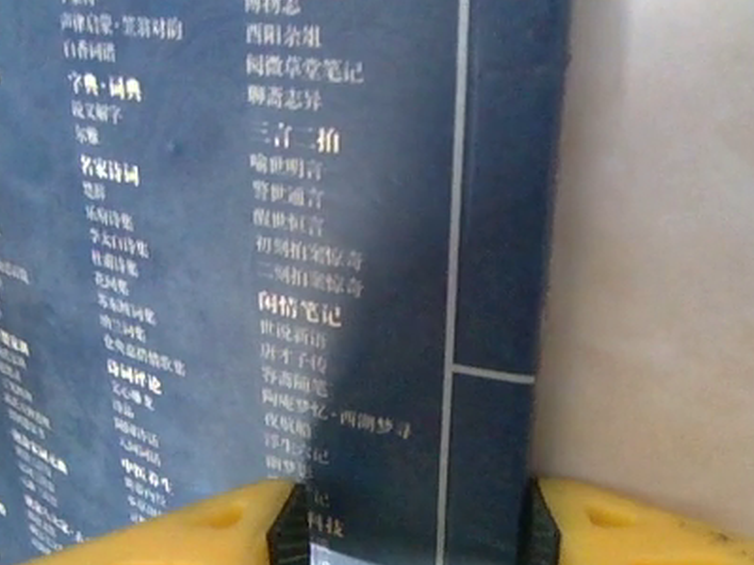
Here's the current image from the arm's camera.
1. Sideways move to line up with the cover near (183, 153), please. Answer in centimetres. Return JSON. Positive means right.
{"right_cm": -2.8}
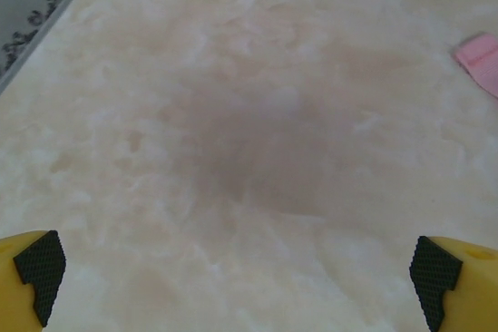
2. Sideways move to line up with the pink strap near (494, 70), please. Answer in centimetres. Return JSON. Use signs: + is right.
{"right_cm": 14.6}
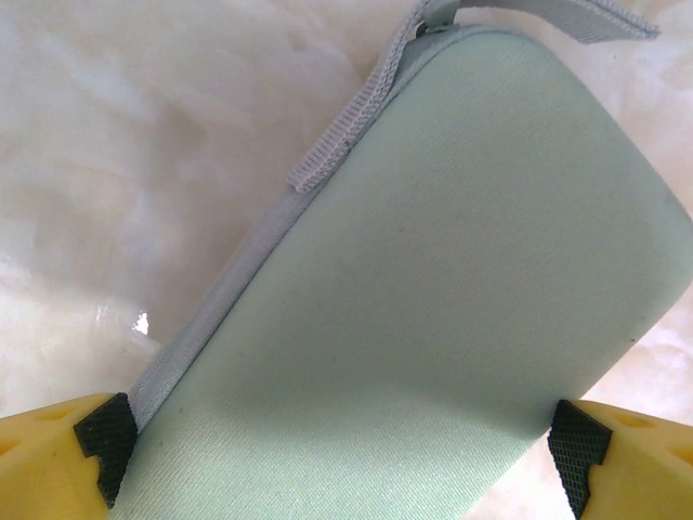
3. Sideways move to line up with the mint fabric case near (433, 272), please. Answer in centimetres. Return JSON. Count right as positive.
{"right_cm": 1.9}
